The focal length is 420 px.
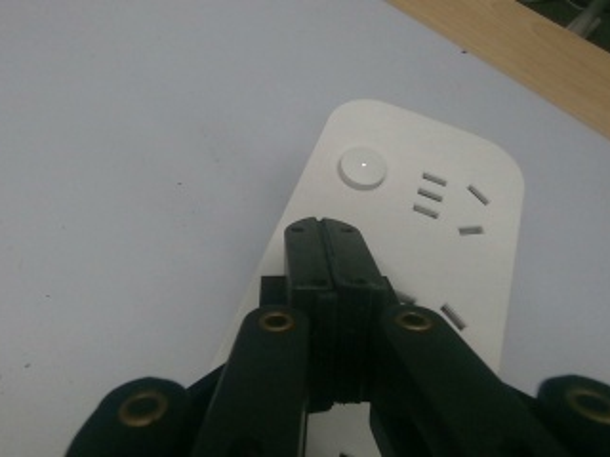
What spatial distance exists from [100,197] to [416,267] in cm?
11.3

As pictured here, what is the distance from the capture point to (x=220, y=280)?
0.14m

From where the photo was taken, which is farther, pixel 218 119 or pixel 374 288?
pixel 218 119

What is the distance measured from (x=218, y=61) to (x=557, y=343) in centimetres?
17.8

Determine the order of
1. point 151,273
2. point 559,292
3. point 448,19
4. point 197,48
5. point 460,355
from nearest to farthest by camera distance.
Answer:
point 460,355 < point 151,273 < point 559,292 < point 197,48 < point 448,19

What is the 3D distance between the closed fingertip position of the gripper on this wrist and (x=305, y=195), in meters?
0.02

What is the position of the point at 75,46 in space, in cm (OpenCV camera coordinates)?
(-10.5, -8.4, 18.1)

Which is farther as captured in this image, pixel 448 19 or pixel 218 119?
pixel 448 19

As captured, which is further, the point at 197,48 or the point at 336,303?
the point at 197,48

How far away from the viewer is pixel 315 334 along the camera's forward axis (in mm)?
76

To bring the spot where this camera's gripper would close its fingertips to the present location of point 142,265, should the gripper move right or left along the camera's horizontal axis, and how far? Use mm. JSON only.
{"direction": "left", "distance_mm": 56}

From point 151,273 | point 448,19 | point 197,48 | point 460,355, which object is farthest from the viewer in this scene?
point 448,19

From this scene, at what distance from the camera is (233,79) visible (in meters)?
0.19

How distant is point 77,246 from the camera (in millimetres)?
138

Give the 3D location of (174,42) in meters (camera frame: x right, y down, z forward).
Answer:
(-0.062, -0.088, 0.191)

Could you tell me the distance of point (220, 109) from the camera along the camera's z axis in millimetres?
176

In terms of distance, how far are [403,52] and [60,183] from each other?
0.17m

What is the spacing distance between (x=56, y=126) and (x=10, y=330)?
83 millimetres

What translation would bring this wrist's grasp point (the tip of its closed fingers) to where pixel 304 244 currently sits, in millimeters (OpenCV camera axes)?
(0, -3, -23)

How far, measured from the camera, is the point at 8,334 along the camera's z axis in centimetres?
12.2

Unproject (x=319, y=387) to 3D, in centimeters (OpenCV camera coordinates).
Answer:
(0.3, 3.0, 7.8)

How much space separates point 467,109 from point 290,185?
3.74 inches

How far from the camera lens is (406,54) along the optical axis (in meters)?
0.21

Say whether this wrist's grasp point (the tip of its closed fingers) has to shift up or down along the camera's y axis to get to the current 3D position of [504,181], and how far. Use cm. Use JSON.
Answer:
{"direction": "up", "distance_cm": 2.2}

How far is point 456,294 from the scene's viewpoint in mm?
117

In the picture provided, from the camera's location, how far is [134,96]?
0.17 m

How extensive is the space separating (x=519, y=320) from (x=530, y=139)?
87 mm
